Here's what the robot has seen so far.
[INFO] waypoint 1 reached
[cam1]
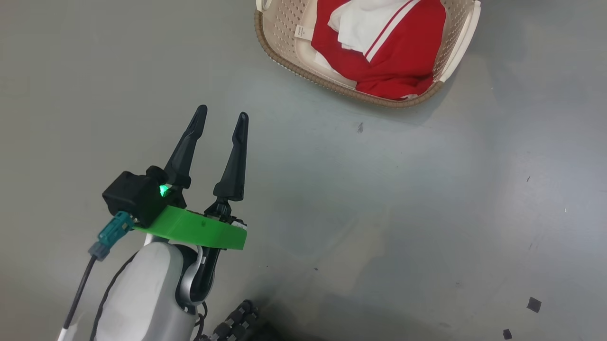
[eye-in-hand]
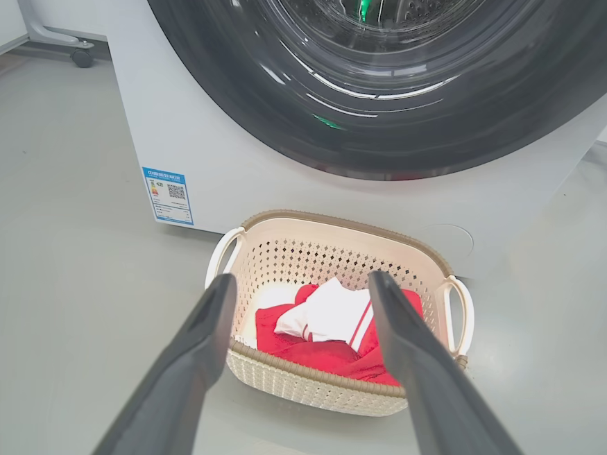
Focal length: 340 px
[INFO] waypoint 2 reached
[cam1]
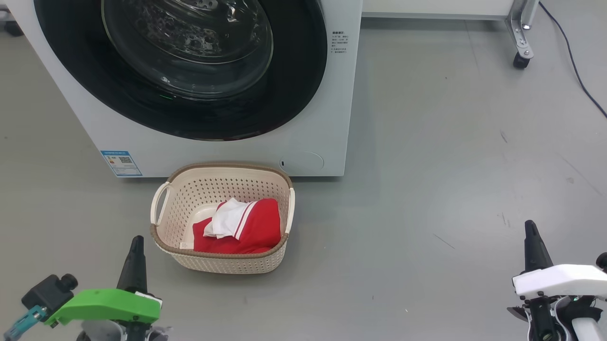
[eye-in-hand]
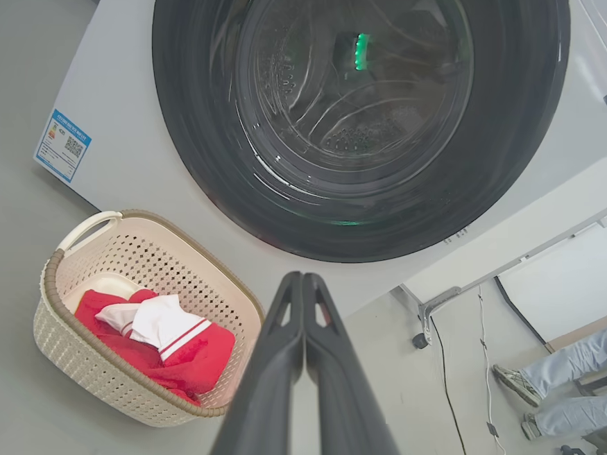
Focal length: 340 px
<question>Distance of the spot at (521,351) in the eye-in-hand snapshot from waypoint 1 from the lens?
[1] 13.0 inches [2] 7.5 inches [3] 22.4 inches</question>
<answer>3</answer>
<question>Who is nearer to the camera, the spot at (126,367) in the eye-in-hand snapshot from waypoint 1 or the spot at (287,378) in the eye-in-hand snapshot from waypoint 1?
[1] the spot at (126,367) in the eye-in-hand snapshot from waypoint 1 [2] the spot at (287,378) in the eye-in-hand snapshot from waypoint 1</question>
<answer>2</answer>
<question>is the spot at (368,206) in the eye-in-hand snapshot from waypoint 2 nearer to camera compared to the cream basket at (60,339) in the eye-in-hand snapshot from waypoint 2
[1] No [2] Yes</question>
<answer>1</answer>
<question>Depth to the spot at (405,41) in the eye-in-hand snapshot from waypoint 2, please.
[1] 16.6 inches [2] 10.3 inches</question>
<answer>1</answer>
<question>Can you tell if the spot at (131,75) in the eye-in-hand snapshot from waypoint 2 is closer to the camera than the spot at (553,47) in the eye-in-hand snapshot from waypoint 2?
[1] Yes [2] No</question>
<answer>2</answer>
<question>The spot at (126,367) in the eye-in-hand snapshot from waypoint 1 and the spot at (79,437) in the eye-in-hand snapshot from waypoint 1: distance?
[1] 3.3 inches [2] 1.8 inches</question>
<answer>1</answer>
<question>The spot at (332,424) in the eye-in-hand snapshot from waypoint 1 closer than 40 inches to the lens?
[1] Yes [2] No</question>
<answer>1</answer>
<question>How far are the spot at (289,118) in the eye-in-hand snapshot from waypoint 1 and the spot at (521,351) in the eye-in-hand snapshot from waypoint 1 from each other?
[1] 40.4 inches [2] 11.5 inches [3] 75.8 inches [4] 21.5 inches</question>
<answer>4</answer>
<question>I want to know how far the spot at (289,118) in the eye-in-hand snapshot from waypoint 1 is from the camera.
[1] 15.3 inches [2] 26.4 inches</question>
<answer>1</answer>
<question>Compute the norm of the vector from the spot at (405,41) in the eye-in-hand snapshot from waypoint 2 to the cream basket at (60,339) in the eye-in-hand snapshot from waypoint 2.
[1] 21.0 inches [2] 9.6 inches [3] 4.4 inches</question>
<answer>1</answer>
